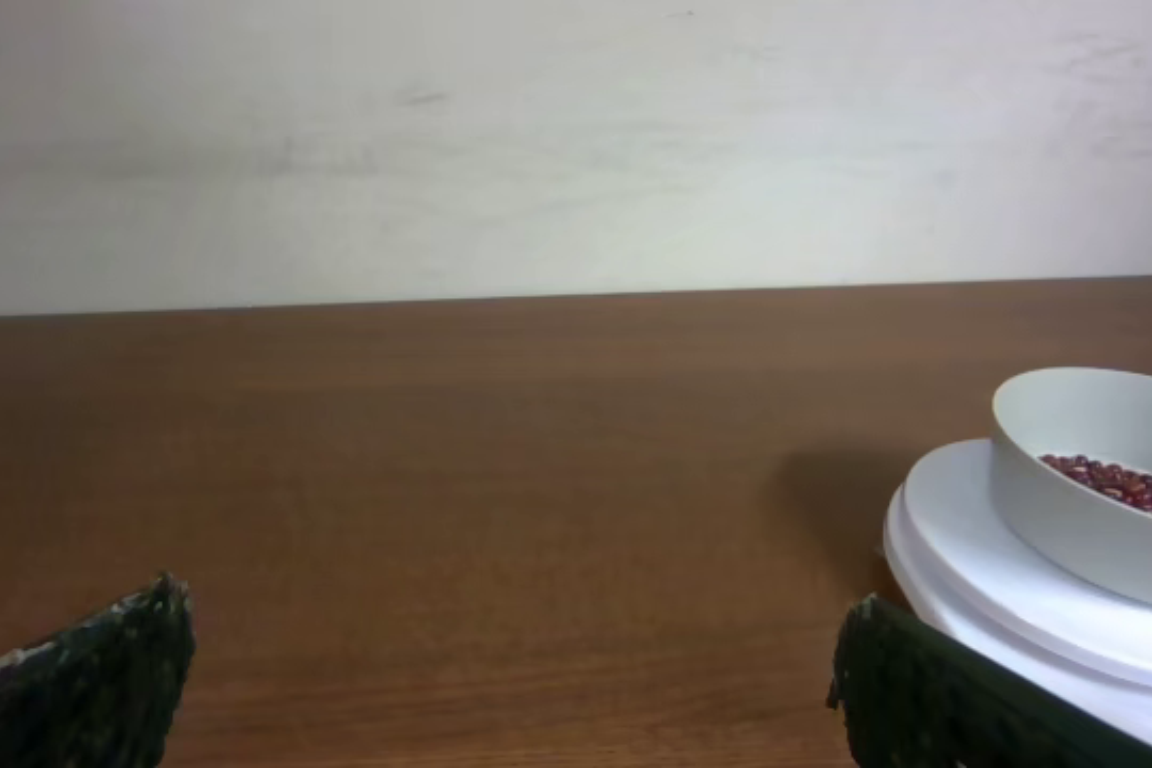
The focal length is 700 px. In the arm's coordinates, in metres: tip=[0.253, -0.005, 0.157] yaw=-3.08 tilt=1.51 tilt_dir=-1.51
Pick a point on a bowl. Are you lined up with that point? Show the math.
Bowl: at (1118, 417)
Spot straight below the gripper: below the picture
Error right in the picture: about 0.275 m
Error up in the picture: about 0.204 m
Picture right, in the arm's axes = (cos(yaw), sin(yaw)) = (cos(-3.08), sin(-3.08)) = (-0.998, -0.062)
Picture up, in the arm's axes = (-sin(yaw), cos(yaw)) = (0.062, -0.998)
Move = error right * picture right + error up * picture up = 0.275 * (-0.998, -0.062) + 0.204 * (0.062, -0.998) = (-0.262, -0.221) m
Goal = tip + move = (0.253, -0.005) + (-0.262, -0.221) = (-0.009, -0.226) m
Length of the move = sqrt((-0.262)^2 + (-0.221)^2) = 0.343 m
Lined up (within 0.02 m)? 0.343 >= 0.02, so no
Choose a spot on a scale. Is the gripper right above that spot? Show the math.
Scale: at (1110, 649)
Spot straight below the gripper: below the picture
Error right in the picture: about 0.209 m
Error up in the picture: about 0.101 m
Picture right, in the arm's axes = (cos(yaw), sin(yaw)) = (cos(-3.08), sin(-3.08)) = (-0.998, -0.062)
Picture up, in the arm's axes = (-sin(yaw), cos(yaw)) = (0.062, -0.998)
Move = error right * picture right + error up * picture up = 0.209 * (-0.998, -0.062) + 0.101 * (0.062, -0.998) = (-0.202, -0.114) m
Goal = tip + move = (0.253, -0.005) + (-0.202, -0.114) = (0.051, -0.119) m
Length of the move = sqrt((-0.202)^2 + (-0.114)^2) = 0.232 m
Lined up (within 0.02 m)? 0.232 >= 0.02, so no
